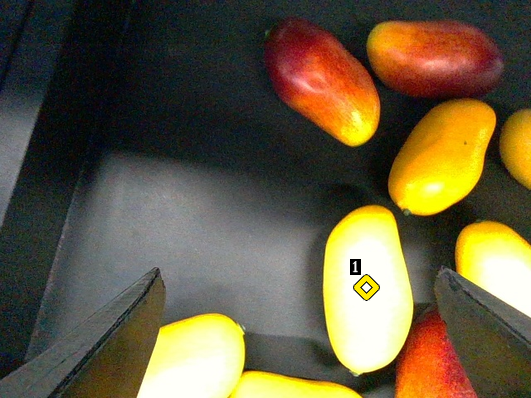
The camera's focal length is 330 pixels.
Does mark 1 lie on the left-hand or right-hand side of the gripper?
right
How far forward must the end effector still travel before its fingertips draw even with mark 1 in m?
0.090 metres
